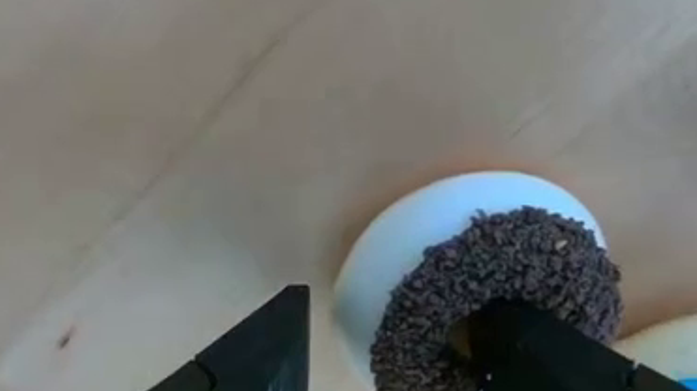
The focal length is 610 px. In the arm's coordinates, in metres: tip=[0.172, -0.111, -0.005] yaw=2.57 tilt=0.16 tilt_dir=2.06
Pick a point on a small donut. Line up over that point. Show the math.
Small donut: pixel (476, 264)
Spot straight below the gripper: (371, 310)
Gap right in the image ≈ 0.012 m
Gap up in the image ≈ 0.016 m
Image right, in the arm's axes = (cos(yaw), sin(yaw)) = (cos(2.57), sin(2.57)) = (-0.841, 0.541)
Image up, in the arm's axes = (-sin(yaw), cos(yaw)) = (-0.541, -0.841)
Move = gap right × image right + gap up × image up = 0.012 × (-0.841, 0.541) + 0.016 × (-0.541, -0.841) = (-0.019, -0.007) m
New position = tip + move = (0.172, -0.111) + (-0.019, -0.007) = (0.153, -0.118) m
Distance to move = √((-0.019)² + (-0.007)²) = 0.02025 m
Already lined up (within 0.02 m)? 0.02025 ≥ 0.02, so no
